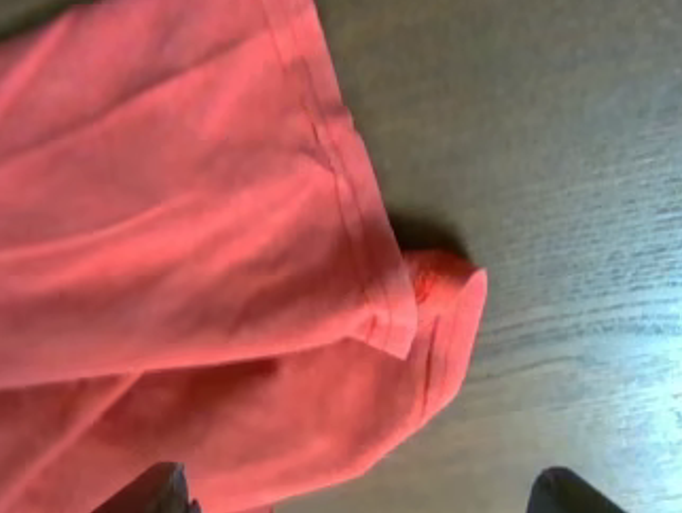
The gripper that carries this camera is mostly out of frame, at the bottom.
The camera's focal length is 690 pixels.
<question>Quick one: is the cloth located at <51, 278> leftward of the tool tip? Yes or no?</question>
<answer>Yes.</answer>
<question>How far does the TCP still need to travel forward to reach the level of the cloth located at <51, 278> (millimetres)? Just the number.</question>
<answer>148</answer>
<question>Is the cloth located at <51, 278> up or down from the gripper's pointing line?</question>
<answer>down</answer>
